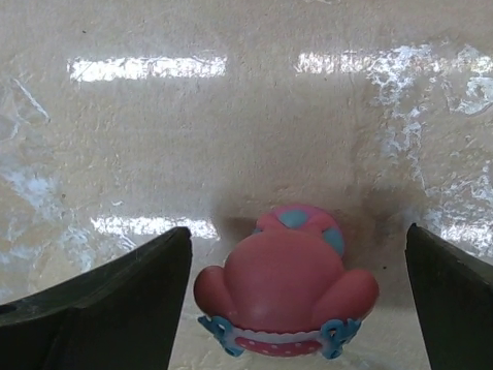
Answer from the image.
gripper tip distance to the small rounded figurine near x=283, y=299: 0.031 m
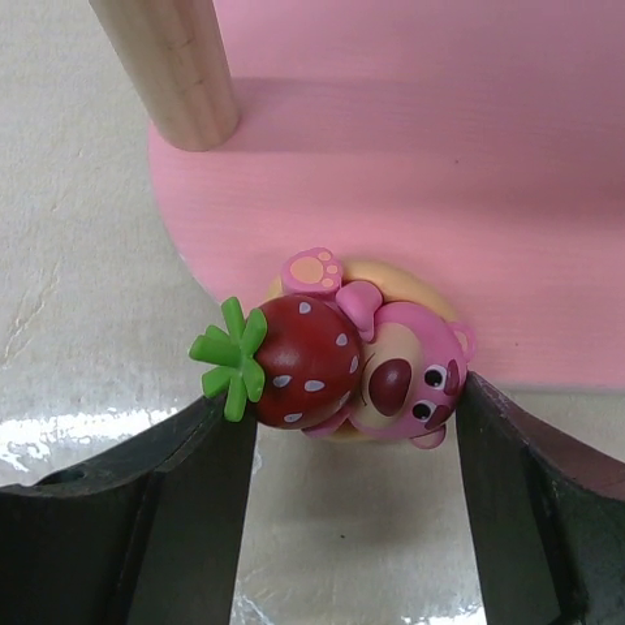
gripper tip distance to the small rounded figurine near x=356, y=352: 0.024 m
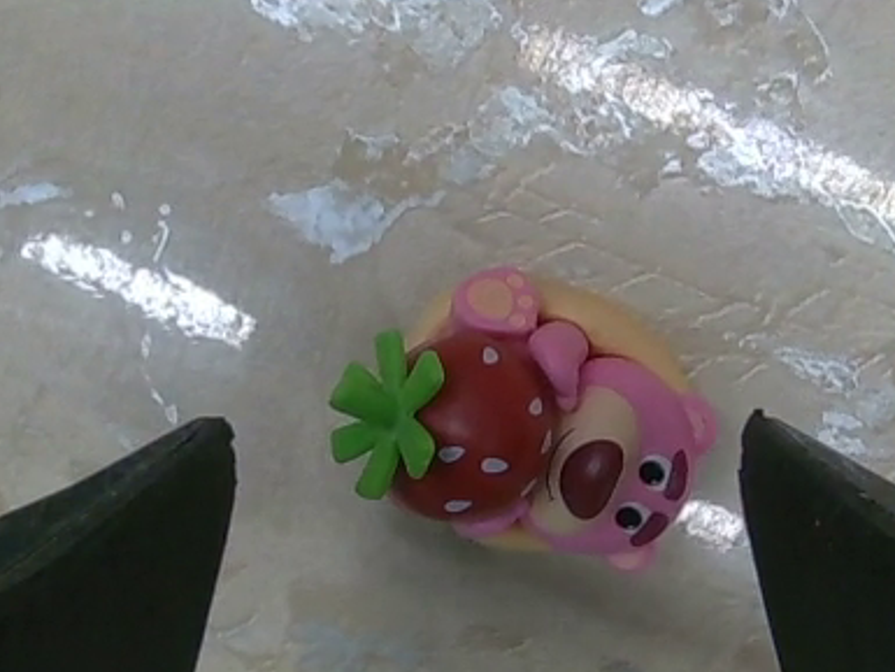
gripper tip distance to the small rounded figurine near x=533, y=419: 0.009 m
